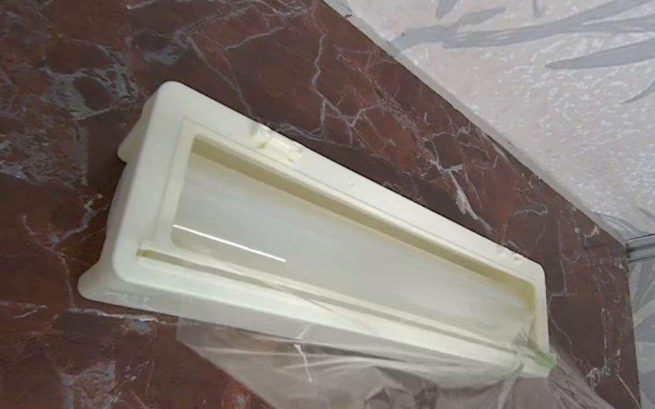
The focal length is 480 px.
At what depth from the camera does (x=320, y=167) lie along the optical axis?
304mm

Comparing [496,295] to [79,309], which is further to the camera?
[496,295]

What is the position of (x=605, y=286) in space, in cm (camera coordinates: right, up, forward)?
(41.4, -11.5, 66.1)

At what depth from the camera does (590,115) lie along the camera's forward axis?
0.56 m

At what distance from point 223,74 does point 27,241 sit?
156 millimetres

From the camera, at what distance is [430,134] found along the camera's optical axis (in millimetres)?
485

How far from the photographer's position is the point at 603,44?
0.47 metres

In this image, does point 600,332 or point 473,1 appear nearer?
point 473,1

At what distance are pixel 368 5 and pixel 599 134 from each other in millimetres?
342

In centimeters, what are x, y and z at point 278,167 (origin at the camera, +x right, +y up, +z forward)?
(-2.6, 2.0, 28.9)

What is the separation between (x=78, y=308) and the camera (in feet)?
0.88

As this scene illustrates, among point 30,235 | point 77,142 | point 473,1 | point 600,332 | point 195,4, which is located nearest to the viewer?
point 30,235

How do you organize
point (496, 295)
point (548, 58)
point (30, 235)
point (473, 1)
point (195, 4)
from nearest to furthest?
point (30, 235), point (195, 4), point (496, 295), point (473, 1), point (548, 58)

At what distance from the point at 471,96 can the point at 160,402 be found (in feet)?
1.47

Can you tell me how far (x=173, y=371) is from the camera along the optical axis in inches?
11.27

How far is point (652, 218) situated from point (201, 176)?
762mm

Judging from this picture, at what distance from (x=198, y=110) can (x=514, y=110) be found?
429 mm

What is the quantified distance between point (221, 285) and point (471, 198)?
1.069ft

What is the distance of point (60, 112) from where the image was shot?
0.29 meters

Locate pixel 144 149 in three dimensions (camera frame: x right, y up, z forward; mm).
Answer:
(-86, 25, 249)

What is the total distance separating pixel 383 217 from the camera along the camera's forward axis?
33.1 centimetres

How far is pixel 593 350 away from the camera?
59.7 cm

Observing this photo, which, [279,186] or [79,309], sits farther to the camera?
[279,186]
